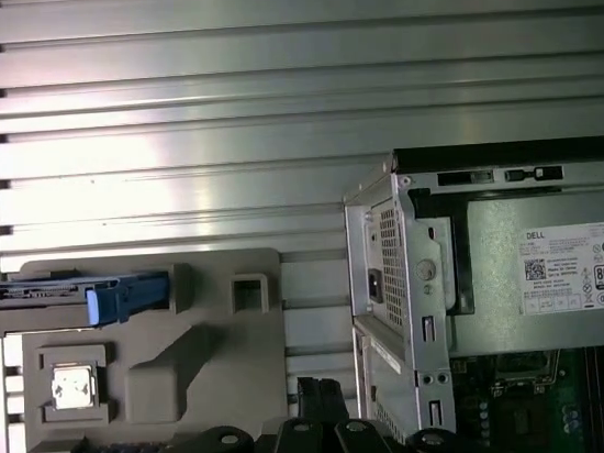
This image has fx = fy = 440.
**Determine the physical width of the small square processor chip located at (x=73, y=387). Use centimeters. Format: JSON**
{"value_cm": 3.4}

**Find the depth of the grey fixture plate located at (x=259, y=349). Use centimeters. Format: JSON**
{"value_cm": 36.3}

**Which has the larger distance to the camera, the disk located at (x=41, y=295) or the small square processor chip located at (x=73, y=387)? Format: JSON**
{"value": "small square processor chip"}

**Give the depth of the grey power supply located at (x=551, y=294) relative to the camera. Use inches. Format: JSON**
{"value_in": 8.4}

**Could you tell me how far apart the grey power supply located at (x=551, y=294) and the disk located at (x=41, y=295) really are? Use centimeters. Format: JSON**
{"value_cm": 25.4}

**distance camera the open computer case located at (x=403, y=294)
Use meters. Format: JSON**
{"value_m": 0.205}

